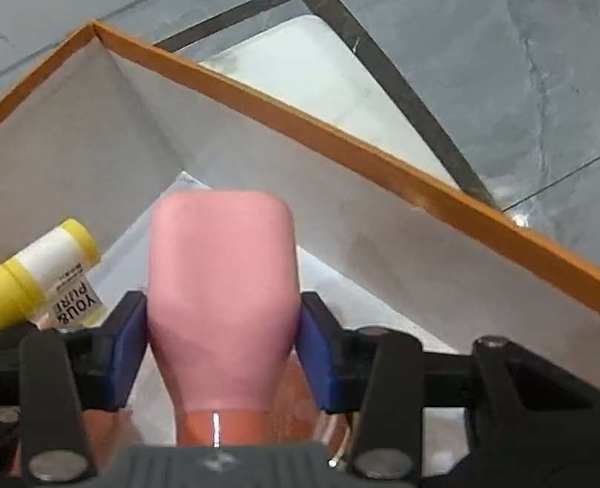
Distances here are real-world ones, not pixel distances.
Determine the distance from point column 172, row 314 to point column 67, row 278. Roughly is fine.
~10 centimeters.
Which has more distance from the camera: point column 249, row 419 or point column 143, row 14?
Point column 143, row 14.
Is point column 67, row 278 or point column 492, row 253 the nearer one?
Point column 492, row 253.
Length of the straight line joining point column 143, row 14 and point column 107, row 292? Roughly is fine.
~102 centimeters.
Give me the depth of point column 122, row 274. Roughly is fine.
~29 centimeters.
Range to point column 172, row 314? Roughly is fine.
~13 centimeters.
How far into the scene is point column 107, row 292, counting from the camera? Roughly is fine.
~28 centimeters.
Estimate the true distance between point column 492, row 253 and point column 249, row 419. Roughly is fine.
~8 centimeters.
